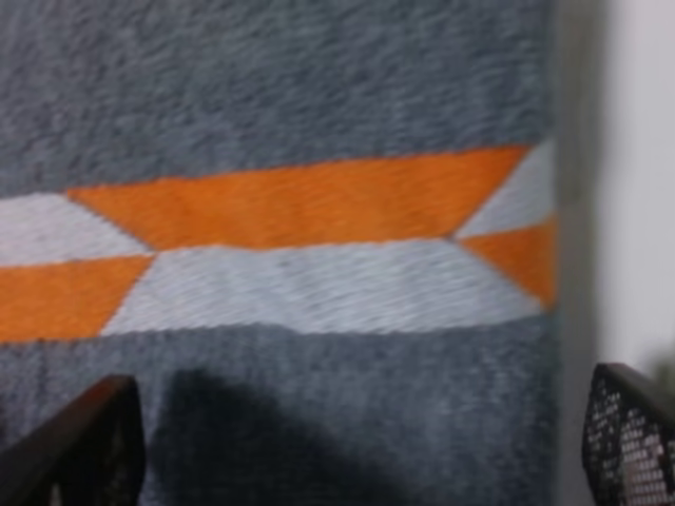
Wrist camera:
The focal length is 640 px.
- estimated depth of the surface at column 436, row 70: 5.0 inches
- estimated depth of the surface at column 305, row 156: 5.1 inches
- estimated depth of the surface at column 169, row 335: 5.2 inches
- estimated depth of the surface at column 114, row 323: 5.3 inches
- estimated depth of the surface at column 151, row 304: 5.3 inches
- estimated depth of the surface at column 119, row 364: 5.3 inches
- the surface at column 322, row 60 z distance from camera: 5.1 inches
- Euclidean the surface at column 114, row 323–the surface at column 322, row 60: 2.7 inches
